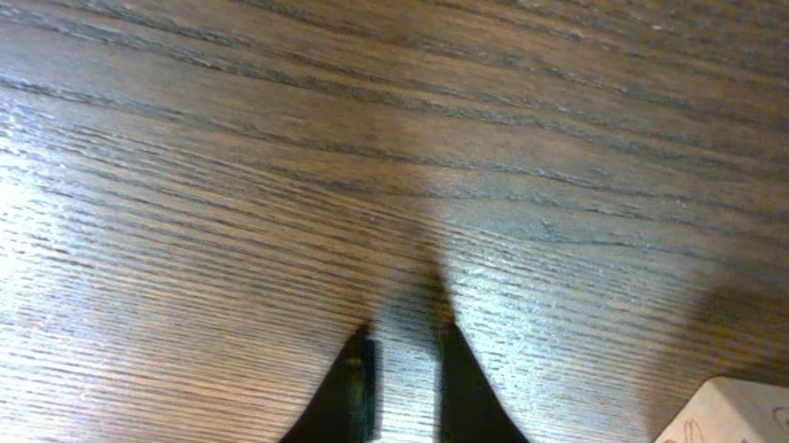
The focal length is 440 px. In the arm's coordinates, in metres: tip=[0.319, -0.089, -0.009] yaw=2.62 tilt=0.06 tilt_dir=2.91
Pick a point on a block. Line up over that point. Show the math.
Block: pixel (737, 411)
Where the gripper would land: (387, 348)
Error right in the picture ≈ 0.081 m
Error up in the picture ≈ -0.014 m
Picture right, in the arm's axes = (cos(yaw), sin(yaw)) = (cos(2.62), sin(2.62)) = (-0.867, 0.498)
Picture up, in the arm's axes = (-sin(yaw), cos(yaw)) = (-0.498, -0.867)
Move = error right · picture right + error up · picture up = 0.081 · (-0.867, 0.498) + (-0.014) · (-0.498, -0.867) = (-0.063, 0.052) m
Target = tip + move = (0.319, -0.089) + (-0.063, 0.052) = (0.256, -0.037) m
Distance to move = √((-0.063)² + 0.052²) = 0.082 m
Already lined up (within 0.02 m)? 0.082 ≥ 0.02, so no
